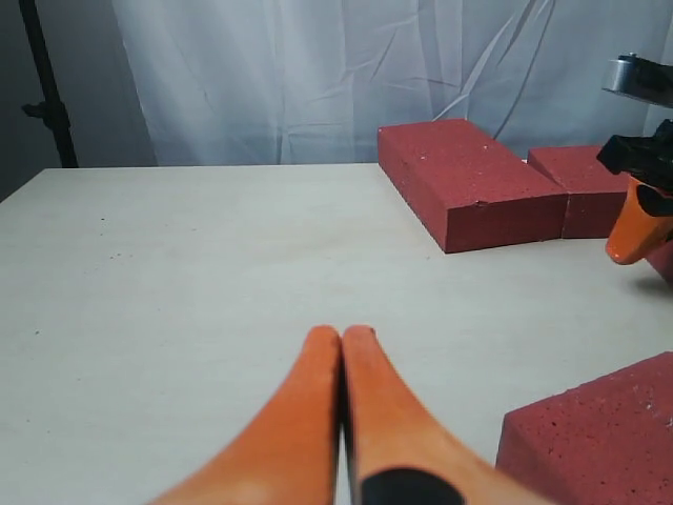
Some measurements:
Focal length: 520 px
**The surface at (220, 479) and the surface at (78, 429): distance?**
Roughly 32.4 cm.

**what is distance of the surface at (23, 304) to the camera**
Somewhere near 45.0 cm.

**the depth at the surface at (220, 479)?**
6.3 cm from the camera.

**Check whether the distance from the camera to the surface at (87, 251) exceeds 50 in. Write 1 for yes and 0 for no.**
0

